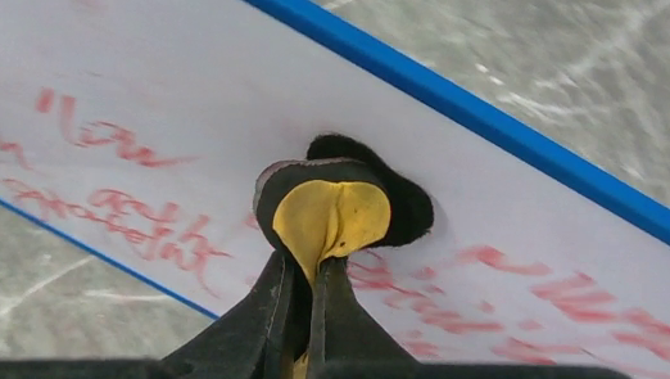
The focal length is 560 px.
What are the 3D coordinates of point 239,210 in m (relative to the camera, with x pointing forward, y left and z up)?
(0.197, 0.034, -0.007)

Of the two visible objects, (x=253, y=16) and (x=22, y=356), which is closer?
(x=253, y=16)

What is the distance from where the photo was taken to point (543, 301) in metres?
0.168

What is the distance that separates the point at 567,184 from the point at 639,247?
1.00 inches

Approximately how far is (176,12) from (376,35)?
0.201 m

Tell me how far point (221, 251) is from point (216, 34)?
4.35 inches

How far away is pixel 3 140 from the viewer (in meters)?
0.222

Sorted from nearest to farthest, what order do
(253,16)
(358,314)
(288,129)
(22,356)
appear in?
(358,314)
(253,16)
(288,129)
(22,356)

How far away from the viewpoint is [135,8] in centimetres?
14.1

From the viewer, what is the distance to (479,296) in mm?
180

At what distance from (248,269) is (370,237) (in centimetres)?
10.4

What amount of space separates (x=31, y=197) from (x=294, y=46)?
183 mm

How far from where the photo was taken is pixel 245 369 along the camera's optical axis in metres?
0.073

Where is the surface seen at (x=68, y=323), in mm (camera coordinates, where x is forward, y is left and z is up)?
(311, 151, -75)

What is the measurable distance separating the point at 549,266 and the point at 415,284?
49mm

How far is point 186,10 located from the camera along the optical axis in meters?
0.136

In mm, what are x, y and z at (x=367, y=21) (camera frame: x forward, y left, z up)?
(323, -19, 97)

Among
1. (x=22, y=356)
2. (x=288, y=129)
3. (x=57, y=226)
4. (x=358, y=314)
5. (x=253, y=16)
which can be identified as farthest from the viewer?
(x=22, y=356)

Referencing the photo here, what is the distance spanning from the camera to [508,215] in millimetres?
147

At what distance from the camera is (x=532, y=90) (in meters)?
0.317

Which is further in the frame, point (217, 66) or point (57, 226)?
point (57, 226)

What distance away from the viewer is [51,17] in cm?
15.3

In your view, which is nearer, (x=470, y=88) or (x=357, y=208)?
(x=357, y=208)
